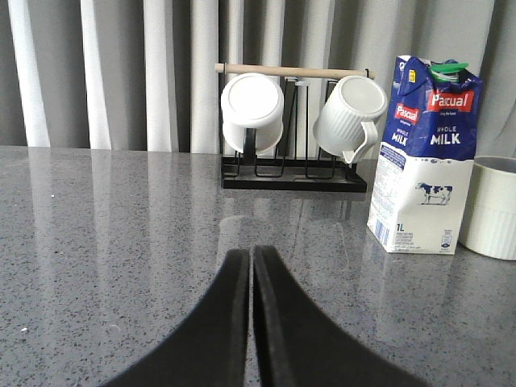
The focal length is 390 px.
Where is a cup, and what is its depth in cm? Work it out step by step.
Location: (344, 128)
Edges: (333, 154), (373, 82)
Size in the image = sqrt((373 - 333)^2 + (154 - 82)^2) = 82 px
Real size ≈ 11.9 cm
Distance = focal length * real size / size in the image = 390 * 11.9 / 82 = 56.6 cm
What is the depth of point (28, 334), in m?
0.291
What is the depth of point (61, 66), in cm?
73.4
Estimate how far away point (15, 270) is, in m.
0.369
